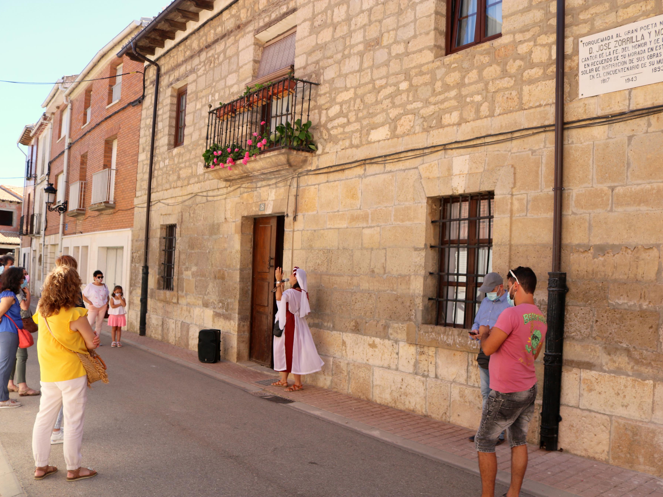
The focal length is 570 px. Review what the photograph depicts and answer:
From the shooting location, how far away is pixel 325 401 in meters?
6.98

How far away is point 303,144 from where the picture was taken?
8.15 metres

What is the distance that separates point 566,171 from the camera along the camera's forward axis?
5122mm

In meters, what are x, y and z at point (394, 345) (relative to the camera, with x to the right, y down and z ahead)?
(0.75, 1.15, 6.70)

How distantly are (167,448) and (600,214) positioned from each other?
4292 millimetres

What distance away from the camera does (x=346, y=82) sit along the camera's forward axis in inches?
303

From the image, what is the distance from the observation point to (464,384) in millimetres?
5843

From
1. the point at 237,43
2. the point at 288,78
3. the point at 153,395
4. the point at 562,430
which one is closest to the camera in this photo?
the point at 562,430

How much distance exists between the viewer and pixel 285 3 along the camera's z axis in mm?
9204

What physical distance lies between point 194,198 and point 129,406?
19.3ft

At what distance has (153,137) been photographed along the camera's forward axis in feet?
43.9

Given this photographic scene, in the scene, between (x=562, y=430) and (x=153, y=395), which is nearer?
(x=562, y=430)

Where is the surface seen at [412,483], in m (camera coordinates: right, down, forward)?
(0.63, 1.80, 4.32)

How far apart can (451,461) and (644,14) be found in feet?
13.5

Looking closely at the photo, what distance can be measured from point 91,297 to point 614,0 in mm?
9676

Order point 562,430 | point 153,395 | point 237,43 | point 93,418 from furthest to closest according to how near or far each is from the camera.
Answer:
point 237,43 > point 153,395 > point 93,418 > point 562,430

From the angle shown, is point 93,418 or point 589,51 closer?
point 589,51

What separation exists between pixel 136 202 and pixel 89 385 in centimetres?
1053

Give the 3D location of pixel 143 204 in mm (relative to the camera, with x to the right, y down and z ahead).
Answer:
(-4545, -1076, 13818)

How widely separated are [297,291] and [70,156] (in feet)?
53.7

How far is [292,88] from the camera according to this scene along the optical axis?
28.2 ft

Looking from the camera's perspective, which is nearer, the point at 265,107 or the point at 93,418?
the point at 93,418

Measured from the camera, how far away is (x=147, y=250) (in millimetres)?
13382
